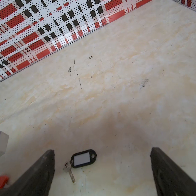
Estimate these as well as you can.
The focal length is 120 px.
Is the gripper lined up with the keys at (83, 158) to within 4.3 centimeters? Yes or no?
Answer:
No.
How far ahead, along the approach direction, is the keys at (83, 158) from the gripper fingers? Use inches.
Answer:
Roughly 3 inches.
